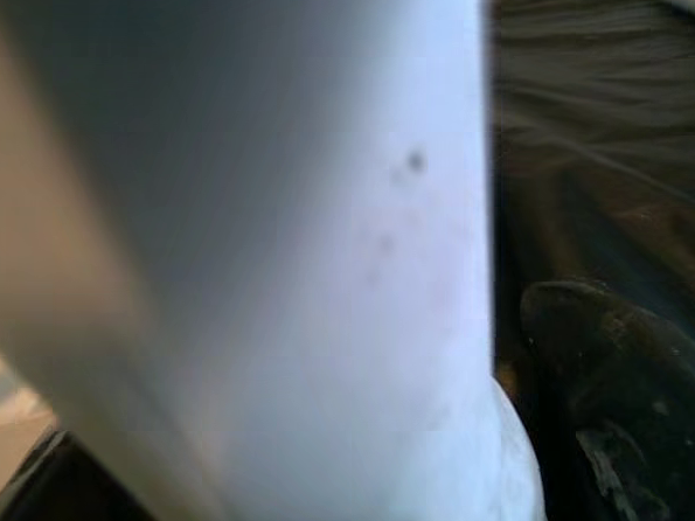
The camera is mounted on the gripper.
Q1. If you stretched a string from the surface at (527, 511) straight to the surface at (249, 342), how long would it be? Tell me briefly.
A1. Somewhere around 4.4cm.

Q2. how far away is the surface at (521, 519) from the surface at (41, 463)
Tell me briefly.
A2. About 6.2cm apart.

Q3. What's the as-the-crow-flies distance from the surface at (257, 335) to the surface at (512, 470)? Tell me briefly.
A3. Approximately 4.0cm.

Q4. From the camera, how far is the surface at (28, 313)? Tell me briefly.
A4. Around 5.0cm.

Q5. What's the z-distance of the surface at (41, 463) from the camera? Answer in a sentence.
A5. The surface at (41, 463) sits about 6.1cm away.

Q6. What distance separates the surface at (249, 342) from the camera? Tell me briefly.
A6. Around 4.7cm.

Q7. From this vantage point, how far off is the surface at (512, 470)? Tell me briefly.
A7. Roughly 6.2cm from the viewpoint.

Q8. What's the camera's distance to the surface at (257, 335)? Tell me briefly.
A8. Depth: 4.7cm.

